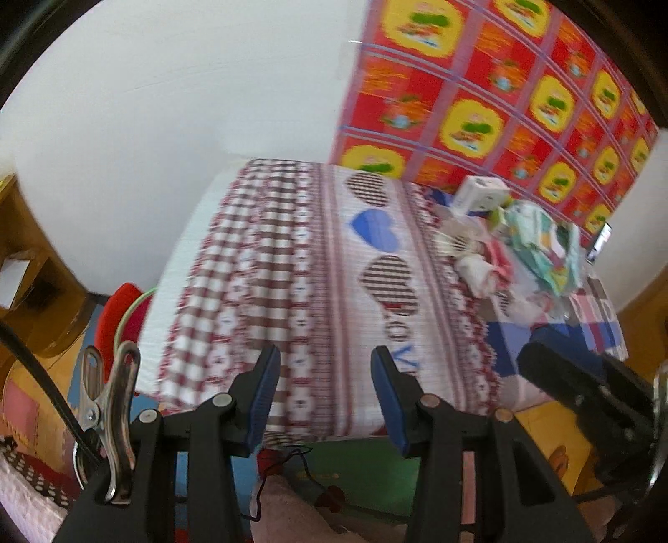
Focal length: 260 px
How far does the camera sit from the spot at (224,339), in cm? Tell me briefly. Looks like 22 centimetres.
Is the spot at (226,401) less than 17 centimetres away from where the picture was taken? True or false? True.
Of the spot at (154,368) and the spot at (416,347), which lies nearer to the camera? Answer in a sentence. I'd say the spot at (154,368).
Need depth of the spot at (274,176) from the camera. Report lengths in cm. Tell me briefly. Estimated at 37 centimetres.
